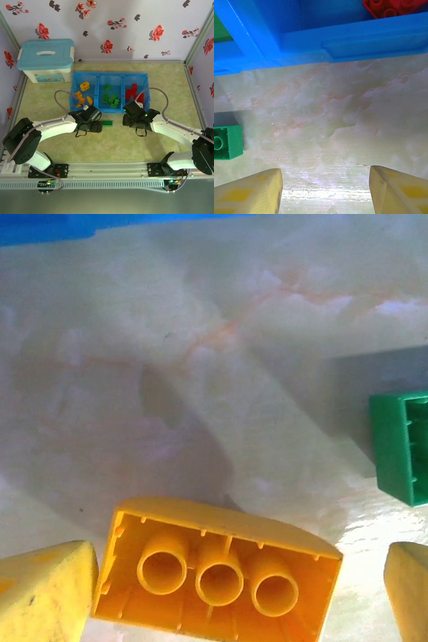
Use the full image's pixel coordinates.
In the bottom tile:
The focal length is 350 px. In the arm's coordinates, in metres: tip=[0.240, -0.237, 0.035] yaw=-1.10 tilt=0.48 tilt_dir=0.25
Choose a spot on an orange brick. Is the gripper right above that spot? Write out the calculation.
Orange brick: pixel (219, 571)
Spot straight below the gripper: (239, 534)
Gap right in the image ≈ -0.005 m
Gap up in the image ≈ -0.014 m
Image right, in the arm's axes = (cos(yaw), sin(yaw)) = (cos(-1.10), sin(-1.10)) = (0.454, -0.891)
Image up, in the arm's axes = (-sin(yaw), cos(yaw)) = (0.891, 0.454)
Move = gap right * image right + gap up * image up = -0.005 * (0.454, -0.891) + (-0.014) * (0.891, 0.454) = (-0.015, -0.002) m
Target = tip + move = (0.240, -0.237) + (-0.015, -0.002) = (0.225, -0.239) m
Distance to move = sqrt((-0.015)^2 + (-0.002)^2) = 0.015 m
Lined up (within 0.02 m)? 0.015 < 0.02, so yes
